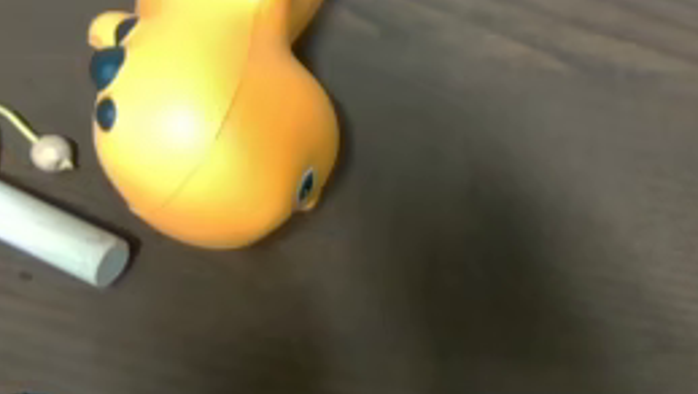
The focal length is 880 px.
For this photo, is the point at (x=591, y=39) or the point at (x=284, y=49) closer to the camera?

the point at (x=284, y=49)

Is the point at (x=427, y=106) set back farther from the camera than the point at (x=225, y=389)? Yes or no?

yes

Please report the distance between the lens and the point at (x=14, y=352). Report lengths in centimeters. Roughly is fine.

approx. 27cm

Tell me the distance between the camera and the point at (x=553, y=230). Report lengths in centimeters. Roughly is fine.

approx. 29cm

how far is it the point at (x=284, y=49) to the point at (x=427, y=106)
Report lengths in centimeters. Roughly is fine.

approx. 7cm

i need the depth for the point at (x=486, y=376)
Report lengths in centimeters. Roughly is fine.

approx. 26cm

